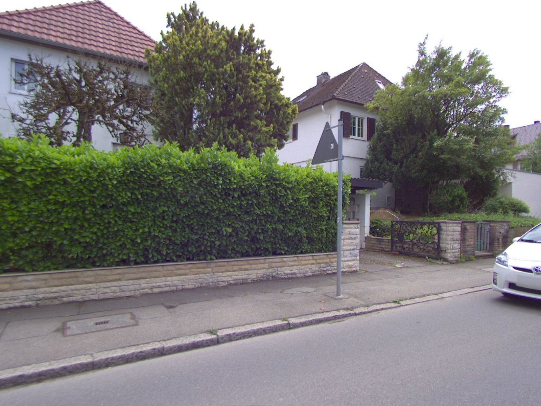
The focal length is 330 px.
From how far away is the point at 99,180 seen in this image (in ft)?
15.4

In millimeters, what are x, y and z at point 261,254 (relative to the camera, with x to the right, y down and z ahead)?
(-188, 985, 6616)

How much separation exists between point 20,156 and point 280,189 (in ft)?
13.6

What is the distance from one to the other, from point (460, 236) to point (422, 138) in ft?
25.8

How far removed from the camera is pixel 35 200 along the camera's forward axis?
443 centimetres

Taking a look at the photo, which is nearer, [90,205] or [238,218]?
[90,205]

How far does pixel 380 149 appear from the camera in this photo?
1677 cm

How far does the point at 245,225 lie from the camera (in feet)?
20.5

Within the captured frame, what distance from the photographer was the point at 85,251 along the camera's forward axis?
488 centimetres

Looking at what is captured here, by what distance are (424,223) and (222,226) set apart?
8.24m

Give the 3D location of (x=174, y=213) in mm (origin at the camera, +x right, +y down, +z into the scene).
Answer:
(-1596, 167, 5495)

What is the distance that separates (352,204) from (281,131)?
13.1 ft

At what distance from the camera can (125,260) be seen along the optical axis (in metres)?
5.23

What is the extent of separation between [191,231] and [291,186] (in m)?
2.18

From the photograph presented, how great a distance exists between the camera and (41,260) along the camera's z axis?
470 centimetres

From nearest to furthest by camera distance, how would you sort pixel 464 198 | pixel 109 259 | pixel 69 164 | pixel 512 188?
pixel 69 164
pixel 109 259
pixel 464 198
pixel 512 188

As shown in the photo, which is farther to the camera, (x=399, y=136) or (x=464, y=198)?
(x=399, y=136)

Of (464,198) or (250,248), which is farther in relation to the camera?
(464,198)

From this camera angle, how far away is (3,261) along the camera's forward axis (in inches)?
176

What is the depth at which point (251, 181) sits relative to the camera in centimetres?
599

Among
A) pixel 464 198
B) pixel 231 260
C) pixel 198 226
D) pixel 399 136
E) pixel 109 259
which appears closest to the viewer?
pixel 109 259

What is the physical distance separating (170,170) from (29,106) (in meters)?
6.52

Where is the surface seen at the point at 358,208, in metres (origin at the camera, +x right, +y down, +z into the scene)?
(3.30, 0.20, 12.61)
